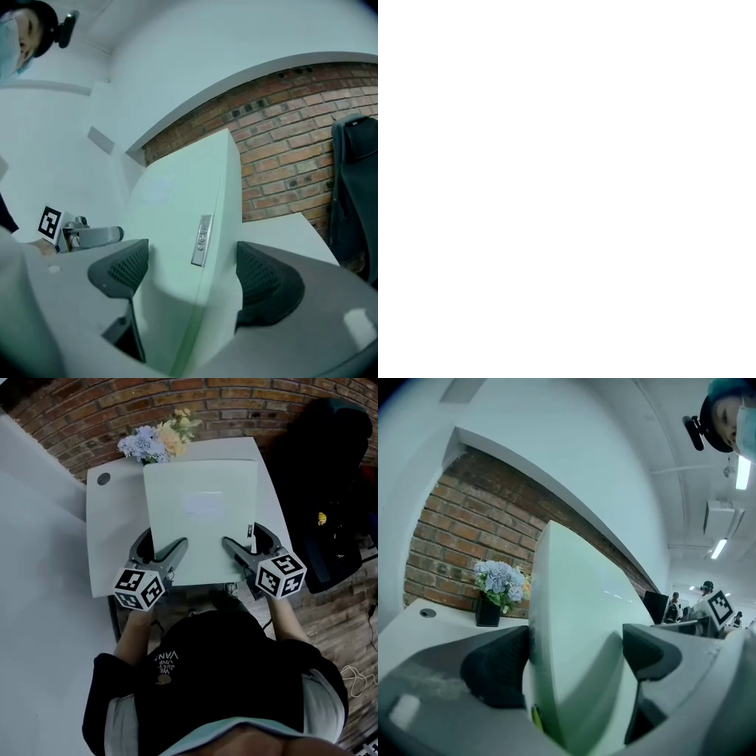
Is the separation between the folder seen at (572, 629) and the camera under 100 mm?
yes
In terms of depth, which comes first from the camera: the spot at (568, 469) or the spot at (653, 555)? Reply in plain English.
The nearer one is the spot at (568, 469).
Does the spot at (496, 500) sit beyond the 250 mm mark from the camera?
yes
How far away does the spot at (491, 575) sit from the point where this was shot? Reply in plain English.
Looks like 284 mm.
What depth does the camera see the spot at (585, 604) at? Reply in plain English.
Close to 92 mm.
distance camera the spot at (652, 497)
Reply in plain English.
The camera is 1187 mm from the spot at (652, 497).
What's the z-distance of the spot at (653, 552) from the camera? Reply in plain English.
Maybe 1355 mm.
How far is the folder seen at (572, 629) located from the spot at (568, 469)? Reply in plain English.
Roughly 621 mm.
